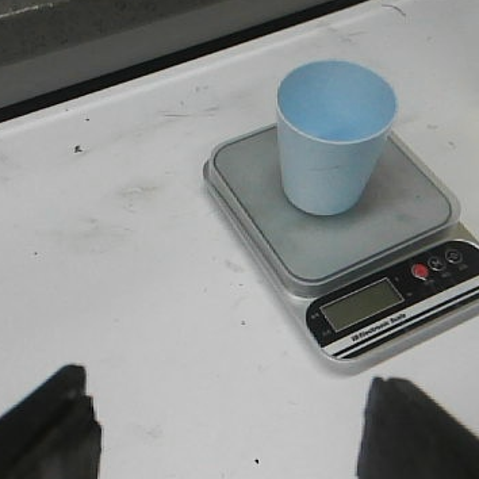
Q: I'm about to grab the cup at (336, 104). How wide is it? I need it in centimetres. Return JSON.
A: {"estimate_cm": 6.6}
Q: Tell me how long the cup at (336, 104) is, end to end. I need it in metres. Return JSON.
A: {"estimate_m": 0.099}
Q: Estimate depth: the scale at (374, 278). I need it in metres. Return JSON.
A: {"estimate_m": 0.451}
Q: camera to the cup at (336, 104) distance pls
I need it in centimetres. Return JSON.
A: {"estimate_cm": 44.9}
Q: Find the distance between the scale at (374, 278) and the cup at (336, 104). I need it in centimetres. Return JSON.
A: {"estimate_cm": 12.0}
